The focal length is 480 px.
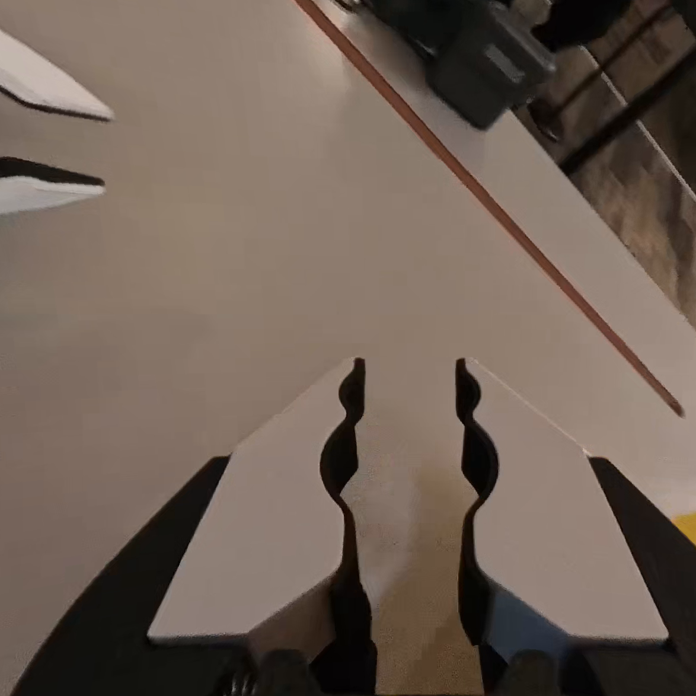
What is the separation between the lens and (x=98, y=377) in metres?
0.22

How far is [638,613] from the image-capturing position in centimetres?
5.7

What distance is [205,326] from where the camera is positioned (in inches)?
9.85

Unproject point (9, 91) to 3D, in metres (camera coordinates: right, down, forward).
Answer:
(-0.095, -0.072, 0.165)

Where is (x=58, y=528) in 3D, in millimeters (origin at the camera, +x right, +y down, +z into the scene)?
(-103, 69, 185)

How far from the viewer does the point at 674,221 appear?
2914mm

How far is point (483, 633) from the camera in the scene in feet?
0.23

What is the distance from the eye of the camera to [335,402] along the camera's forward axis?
113 millimetres

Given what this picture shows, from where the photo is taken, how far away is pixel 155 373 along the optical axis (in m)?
0.23

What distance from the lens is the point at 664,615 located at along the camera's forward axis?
0.183 ft

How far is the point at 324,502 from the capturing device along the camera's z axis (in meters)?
0.08

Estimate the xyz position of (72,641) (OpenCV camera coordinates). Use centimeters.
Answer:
(-3.6, 4.0, 6.4)

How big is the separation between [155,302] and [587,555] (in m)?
0.22
